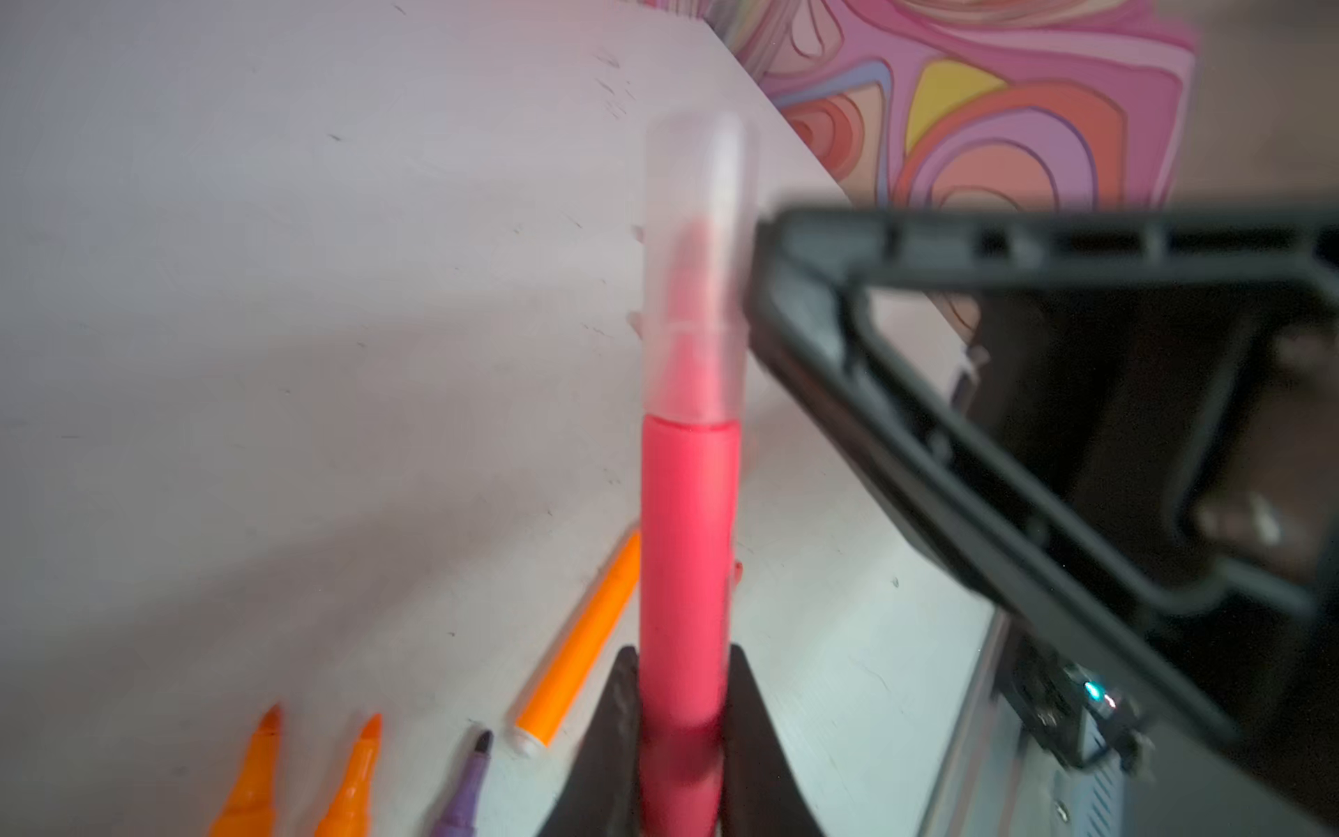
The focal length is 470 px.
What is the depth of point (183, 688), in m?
0.147
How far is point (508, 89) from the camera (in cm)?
38.1
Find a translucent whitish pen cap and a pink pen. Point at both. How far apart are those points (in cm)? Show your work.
Translucent whitish pen cap: at (685, 373), depth ≈ 6.2 cm
Pink pen: at (685, 640), depth ≈ 6.6 cm
Offset across the image ≈ 3.5 cm
Depth offset = 6.6 − 6.2 = 0.4 cm
Total distance = √(offset across the image² + depth offset²) = √(3.5² + 0.4²) = 3.5 cm
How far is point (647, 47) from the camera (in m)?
0.546
